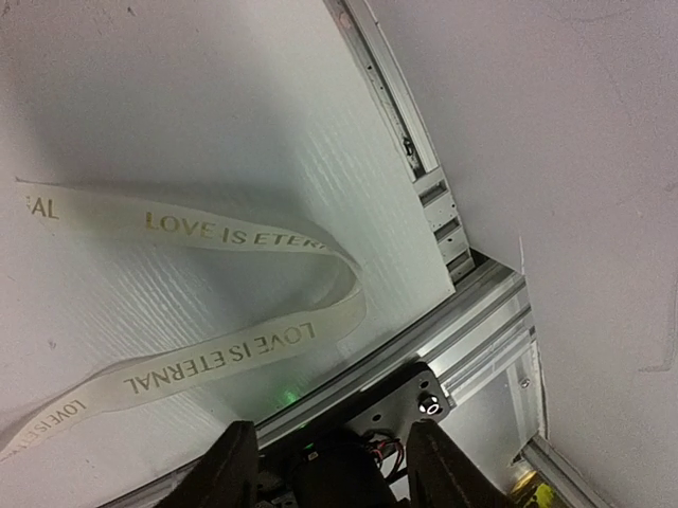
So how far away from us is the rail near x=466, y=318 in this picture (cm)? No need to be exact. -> 24
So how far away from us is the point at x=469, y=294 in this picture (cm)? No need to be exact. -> 24
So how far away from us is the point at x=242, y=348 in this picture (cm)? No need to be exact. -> 20
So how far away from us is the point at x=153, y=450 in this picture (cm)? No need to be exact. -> 21
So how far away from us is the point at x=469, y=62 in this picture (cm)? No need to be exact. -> 14
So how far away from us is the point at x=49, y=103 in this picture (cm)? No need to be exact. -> 12
